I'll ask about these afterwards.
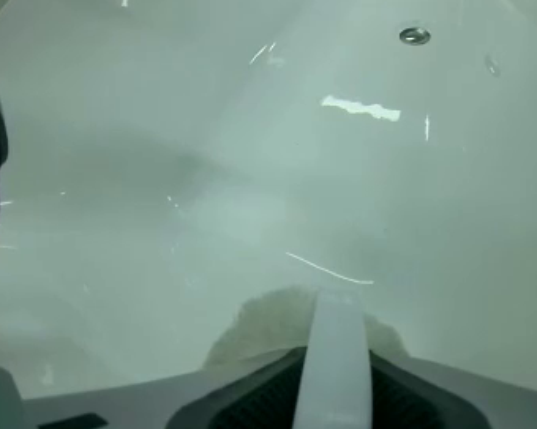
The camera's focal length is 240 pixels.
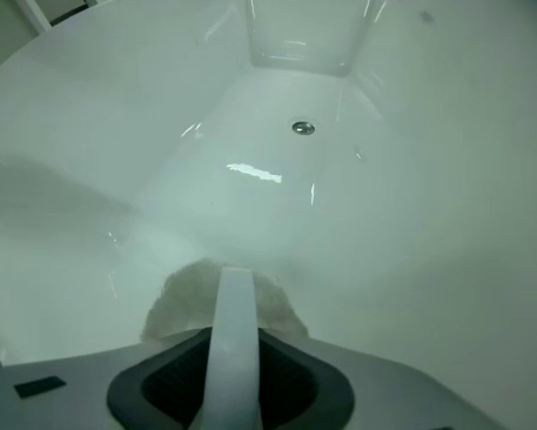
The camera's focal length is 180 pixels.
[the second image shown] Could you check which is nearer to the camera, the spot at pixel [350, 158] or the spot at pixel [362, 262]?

spot at pixel [362, 262]

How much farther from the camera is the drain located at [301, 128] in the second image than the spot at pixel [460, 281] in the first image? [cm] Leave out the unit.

28.6

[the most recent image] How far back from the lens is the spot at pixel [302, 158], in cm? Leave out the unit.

44.8

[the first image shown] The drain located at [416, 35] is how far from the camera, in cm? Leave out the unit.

37.3

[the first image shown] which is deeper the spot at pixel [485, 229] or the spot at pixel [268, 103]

spot at pixel [268, 103]

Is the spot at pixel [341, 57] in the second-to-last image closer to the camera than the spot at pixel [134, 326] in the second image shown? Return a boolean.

False

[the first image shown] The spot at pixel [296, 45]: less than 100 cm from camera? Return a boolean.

True

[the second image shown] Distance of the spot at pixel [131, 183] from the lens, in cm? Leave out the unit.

38.3

